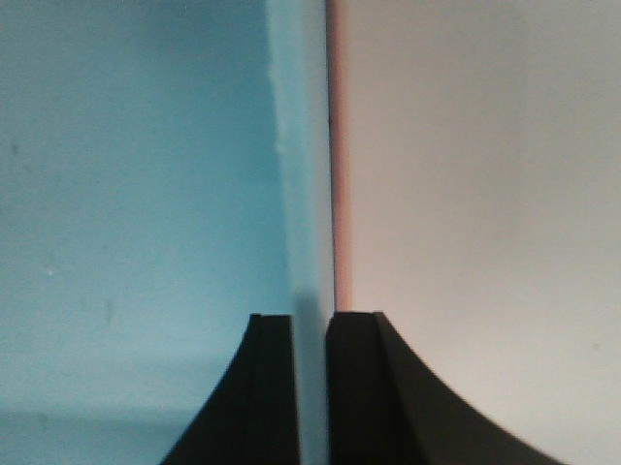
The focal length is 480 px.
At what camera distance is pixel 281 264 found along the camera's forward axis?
19.8 cm

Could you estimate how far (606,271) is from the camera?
223 mm

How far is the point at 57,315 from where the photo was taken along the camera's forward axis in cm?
21.0

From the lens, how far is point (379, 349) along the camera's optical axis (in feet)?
0.31

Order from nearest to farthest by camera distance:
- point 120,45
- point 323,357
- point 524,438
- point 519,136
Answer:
1. point 323,357
2. point 120,45
3. point 519,136
4. point 524,438

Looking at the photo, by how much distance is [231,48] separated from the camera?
0.19 meters

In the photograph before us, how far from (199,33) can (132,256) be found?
0.313 ft

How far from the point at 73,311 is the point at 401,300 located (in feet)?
0.50

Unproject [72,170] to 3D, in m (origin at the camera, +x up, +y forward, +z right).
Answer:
(0.019, 0.201, -0.099)

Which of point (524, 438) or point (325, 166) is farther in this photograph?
point (524, 438)

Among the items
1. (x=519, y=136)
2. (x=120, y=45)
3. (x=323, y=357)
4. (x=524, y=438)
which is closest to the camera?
(x=323, y=357)

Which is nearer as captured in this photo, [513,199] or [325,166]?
[325,166]

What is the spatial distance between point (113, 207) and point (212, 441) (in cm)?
15.4

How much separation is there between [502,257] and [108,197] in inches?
7.09

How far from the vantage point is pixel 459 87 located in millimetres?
219

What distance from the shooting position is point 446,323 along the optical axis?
24.3 centimetres

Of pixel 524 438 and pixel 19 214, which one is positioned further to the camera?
pixel 524 438

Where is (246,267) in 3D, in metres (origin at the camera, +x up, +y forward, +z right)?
(-0.021, 0.202, -0.027)

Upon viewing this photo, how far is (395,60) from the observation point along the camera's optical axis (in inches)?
8.70

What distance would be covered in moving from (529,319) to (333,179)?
4.59 inches

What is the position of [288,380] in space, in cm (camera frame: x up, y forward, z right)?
(-2.9, 8.5, -0.4)

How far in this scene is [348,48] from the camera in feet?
0.71

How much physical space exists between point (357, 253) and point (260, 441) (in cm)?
17.8
